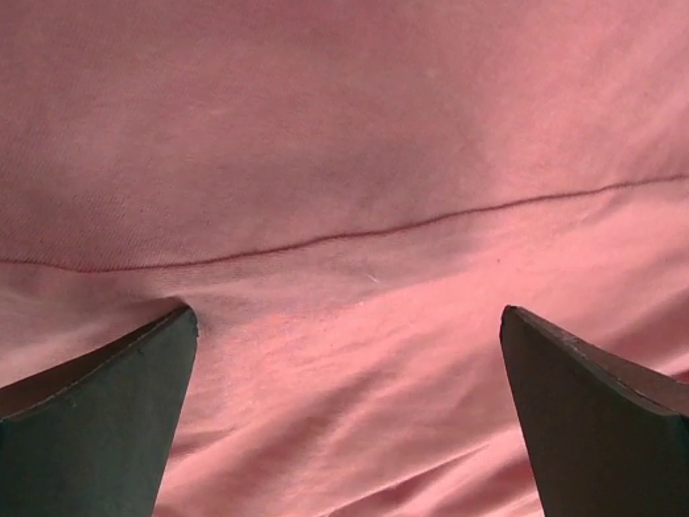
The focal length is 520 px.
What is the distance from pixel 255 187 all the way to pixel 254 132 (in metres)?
0.014

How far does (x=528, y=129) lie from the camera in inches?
5.48

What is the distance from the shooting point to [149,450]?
0.381ft

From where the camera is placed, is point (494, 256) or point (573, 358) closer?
point (573, 358)

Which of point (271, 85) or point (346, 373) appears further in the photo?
point (346, 373)

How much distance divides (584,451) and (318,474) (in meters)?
0.151

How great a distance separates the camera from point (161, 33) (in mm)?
97

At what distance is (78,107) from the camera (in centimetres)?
10.1

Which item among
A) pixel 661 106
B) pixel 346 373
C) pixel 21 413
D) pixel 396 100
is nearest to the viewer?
pixel 21 413

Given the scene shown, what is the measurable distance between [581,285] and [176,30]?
0.558 feet

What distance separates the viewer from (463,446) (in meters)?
0.240

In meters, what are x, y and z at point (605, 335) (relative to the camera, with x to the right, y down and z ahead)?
(0.113, 0.034, 0.224)

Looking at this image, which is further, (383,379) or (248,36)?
(383,379)

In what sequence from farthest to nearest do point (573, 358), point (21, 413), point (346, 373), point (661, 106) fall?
point (346, 373) > point (661, 106) > point (573, 358) > point (21, 413)

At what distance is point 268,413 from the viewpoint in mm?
193

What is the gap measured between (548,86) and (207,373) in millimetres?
130

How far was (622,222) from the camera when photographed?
17.5cm

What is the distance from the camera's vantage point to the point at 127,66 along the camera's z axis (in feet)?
0.325

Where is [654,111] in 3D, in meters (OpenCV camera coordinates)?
(0.089, -0.043, 0.148)

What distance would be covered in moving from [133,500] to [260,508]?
0.128 meters

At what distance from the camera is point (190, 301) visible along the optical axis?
142 millimetres

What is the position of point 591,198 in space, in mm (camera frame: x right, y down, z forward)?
(79, -19, 163)

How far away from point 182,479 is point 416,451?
0.102 m
